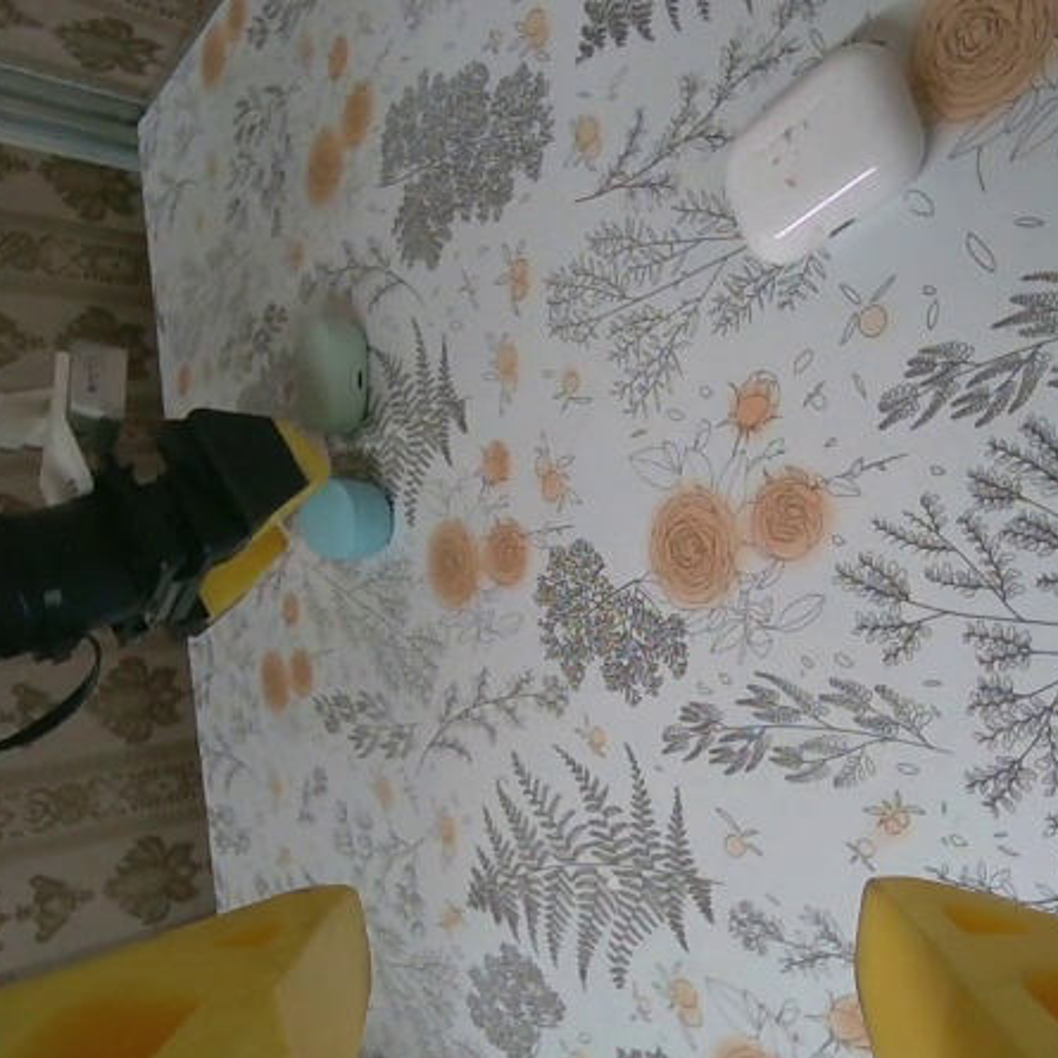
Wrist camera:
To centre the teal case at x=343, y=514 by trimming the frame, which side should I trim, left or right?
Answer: Right
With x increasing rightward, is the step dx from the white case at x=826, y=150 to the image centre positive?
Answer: No
